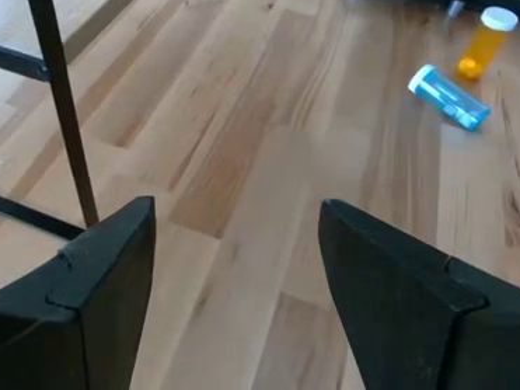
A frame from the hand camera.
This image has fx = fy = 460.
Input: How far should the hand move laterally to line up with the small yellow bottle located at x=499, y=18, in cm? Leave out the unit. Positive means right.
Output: +23.4
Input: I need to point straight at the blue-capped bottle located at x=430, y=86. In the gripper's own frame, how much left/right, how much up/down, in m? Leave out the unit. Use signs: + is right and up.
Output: [+0.178, -0.030]
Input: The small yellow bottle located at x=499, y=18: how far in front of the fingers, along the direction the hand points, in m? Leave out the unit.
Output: 0.291
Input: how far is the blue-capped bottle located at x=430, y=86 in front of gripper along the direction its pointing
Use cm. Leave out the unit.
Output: 27.5
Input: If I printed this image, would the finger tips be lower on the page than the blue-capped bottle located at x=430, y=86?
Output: yes
